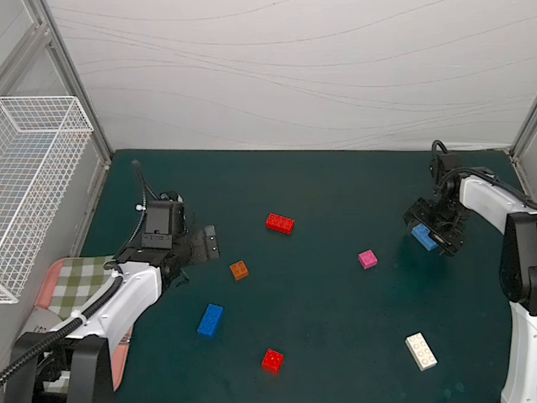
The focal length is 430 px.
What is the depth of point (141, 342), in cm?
89.3
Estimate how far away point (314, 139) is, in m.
1.213
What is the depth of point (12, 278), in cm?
59.4
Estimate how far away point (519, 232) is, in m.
0.597
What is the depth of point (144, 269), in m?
0.610
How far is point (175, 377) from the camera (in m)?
0.835
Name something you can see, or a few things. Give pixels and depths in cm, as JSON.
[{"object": "red sloped lego brick", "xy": [283, 224], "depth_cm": 106.5}]
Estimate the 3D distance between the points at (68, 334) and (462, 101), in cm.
106.3
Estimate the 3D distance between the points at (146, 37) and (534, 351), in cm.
97.5
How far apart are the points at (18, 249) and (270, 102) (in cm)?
70.0
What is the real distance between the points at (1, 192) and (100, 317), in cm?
38.4
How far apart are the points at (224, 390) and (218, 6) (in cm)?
78.6
